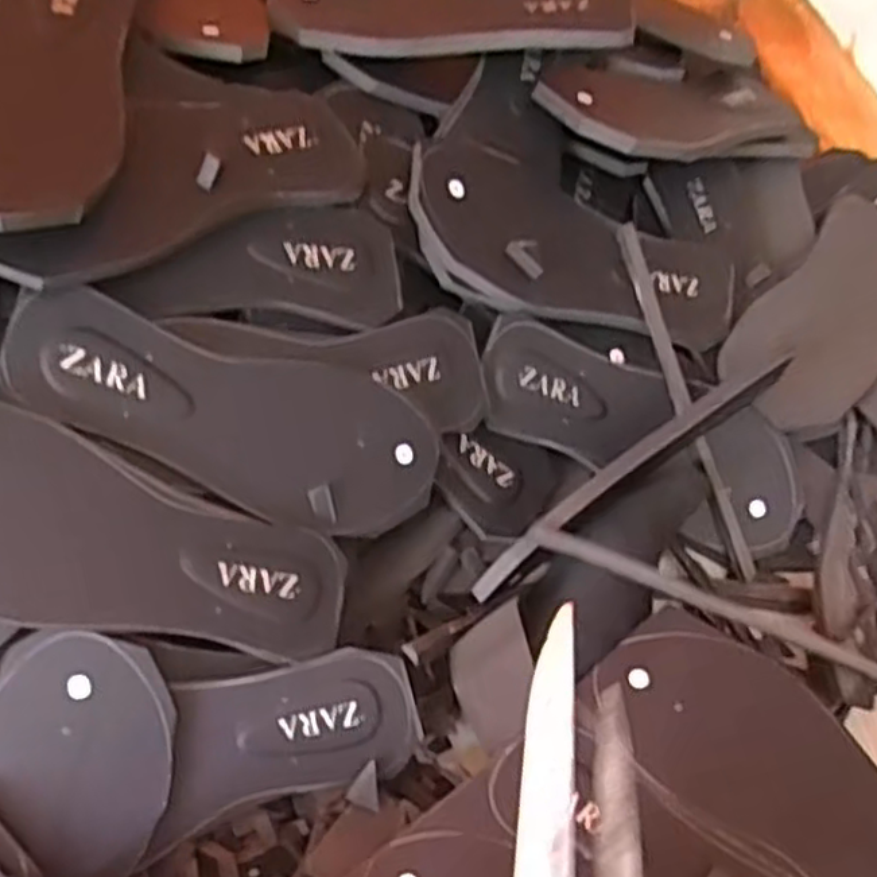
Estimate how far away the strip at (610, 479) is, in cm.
56.3
